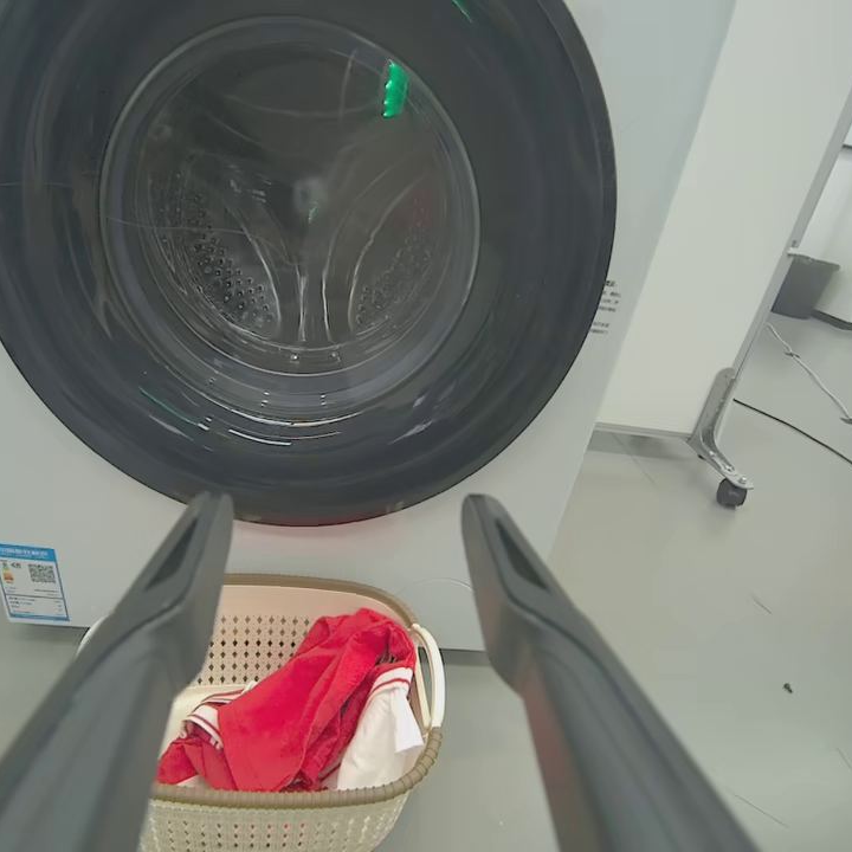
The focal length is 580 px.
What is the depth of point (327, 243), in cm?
47.8
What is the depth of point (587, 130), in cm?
37.2
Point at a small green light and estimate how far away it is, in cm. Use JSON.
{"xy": [394, 88], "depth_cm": 39.2}
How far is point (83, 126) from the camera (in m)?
0.40
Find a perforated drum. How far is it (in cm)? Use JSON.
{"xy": [214, 273], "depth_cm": 49.0}
